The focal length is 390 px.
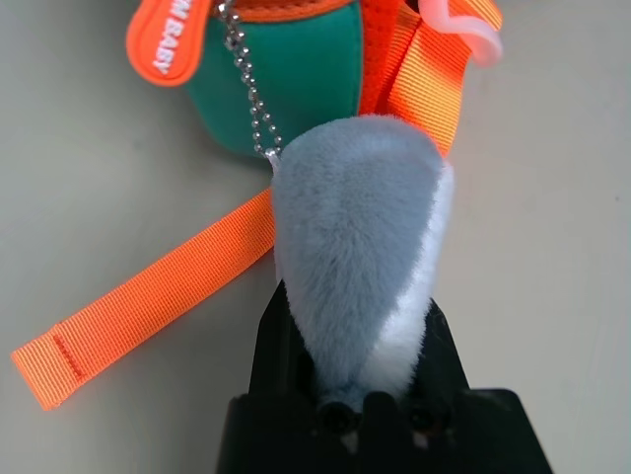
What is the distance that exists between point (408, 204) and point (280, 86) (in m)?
0.056

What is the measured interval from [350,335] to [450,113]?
0.091 m

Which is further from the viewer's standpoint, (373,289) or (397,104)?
(397,104)

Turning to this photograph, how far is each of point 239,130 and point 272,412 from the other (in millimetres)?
103

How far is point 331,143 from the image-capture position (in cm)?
9.5

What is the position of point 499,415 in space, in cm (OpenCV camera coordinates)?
(2.9, 2.8, 6.2)

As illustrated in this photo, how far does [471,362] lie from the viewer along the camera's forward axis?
161 millimetres

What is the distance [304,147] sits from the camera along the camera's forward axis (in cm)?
9.8

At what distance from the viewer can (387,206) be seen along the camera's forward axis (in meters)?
0.082

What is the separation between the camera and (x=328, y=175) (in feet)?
0.294

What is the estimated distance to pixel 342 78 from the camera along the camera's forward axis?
0.359 feet

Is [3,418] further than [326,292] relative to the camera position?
Yes

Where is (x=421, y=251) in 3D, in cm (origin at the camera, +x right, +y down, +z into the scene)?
(2.1, 0.2, 7.9)

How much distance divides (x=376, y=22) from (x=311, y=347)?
3.20 inches

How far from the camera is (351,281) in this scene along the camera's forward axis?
0.077 m

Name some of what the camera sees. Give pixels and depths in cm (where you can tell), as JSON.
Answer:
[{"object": "grey plush charm", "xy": [360, 247], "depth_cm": 7.9}, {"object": "flat orange webbing strap", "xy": [159, 295]}, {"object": "small ball chain", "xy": [251, 92]}]

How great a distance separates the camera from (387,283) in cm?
7.6
